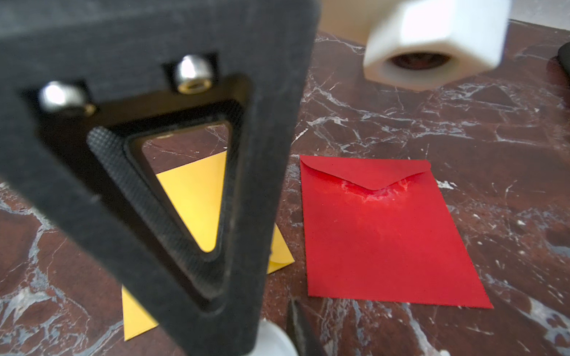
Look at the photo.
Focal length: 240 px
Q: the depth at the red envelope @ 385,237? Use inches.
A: 7.3in
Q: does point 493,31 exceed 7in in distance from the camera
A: no
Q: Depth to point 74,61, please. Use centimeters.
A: 3.2cm
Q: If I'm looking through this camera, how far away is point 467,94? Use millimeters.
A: 303mm
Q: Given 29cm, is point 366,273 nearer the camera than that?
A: yes
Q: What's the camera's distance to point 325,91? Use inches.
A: 11.5in
